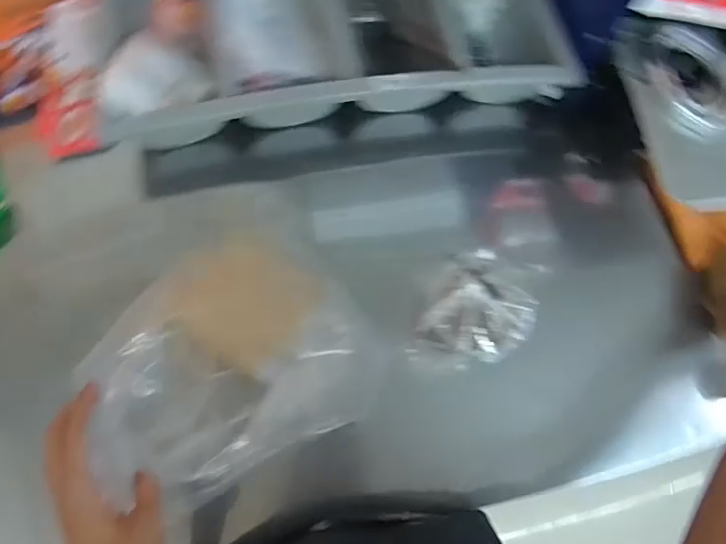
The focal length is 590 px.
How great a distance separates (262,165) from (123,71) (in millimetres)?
204

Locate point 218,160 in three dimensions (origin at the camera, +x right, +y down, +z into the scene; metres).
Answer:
(-0.168, -0.135, 0.677)

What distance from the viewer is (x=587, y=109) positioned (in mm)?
678

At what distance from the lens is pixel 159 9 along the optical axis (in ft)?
2.030

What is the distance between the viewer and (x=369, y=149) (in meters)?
0.699

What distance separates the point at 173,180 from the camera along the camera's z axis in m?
0.686

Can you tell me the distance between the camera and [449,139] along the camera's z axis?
28.04 inches

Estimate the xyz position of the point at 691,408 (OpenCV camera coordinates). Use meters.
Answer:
(0.405, 0.152, 0.626)

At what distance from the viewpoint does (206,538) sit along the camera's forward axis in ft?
2.265

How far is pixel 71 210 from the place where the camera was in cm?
101.1

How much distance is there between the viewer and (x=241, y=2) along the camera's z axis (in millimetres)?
582

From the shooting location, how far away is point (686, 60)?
0.593 meters

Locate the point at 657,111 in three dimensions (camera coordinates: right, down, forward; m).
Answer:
(0.298, -0.167, 0.526)

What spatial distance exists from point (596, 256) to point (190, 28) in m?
0.575
